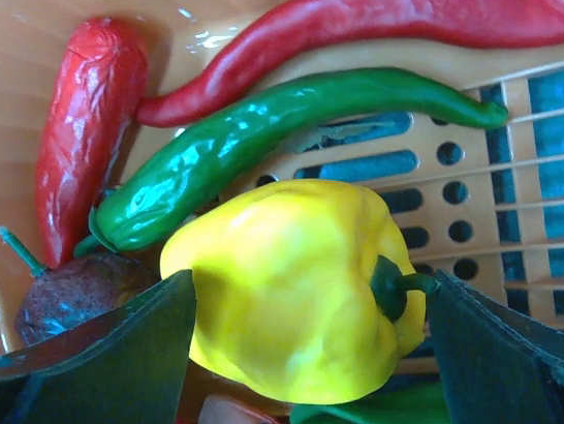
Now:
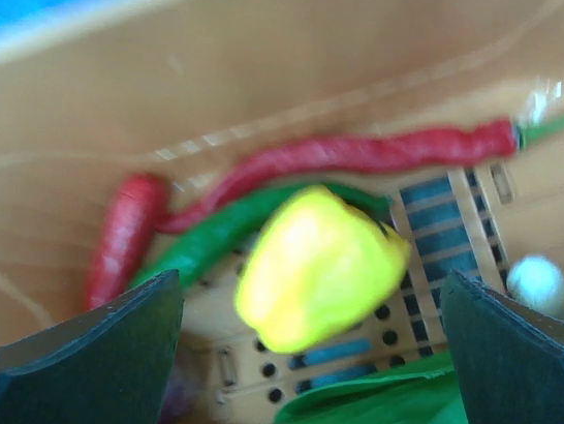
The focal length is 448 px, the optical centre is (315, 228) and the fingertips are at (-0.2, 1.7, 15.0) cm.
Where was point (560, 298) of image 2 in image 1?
out of view
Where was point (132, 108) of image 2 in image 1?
out of view
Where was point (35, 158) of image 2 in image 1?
out of view
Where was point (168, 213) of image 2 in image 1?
[156, 93]
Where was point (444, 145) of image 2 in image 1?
out of view
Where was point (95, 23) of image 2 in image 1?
out of view
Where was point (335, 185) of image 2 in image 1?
[413, 75]
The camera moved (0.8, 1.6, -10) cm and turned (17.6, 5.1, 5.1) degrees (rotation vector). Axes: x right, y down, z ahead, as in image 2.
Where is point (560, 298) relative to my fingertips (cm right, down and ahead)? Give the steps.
Match in image 1: out of view, so can't triangulate
Depth ≈ 22.5 cm
Right of the camera = (x - centre x) × depth / focal length = (560 - 315) × 22.5 / 448 = 12.3 cm
Down from the camera = (y - centre y) × depth / focal length = (298 - 228) × 22.5 / 448 = 3.5 cm
Offset = (right, down, depth) - fingertips = (12.3, 3.5, 22.5) - (-0.2, 1.7, 15.0) = (12.5, 1.8, 7.5) cm
Between the fingers? no
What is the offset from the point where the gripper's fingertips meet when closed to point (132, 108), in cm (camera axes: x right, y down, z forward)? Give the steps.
Match in image 1: out of view, so can't triangulate
Depth ≈ 20.8 cm
Right of the camera = (x - centre x) × depth / focal length = (132 - 315) × 20.8 / 448 = -8.5 cm
Down from the camera = (y - centre y) × depth / focal length = (108 - 228) × 20.8 / 448 = -5.6 cm
Offset = (right, down, depth) - fingertips = (-8.5, -5.6, 20.8) - (-0.2, 1.7, 15.0) = (-8.3, -7.3, 5.8) cm
Between the fingers? no
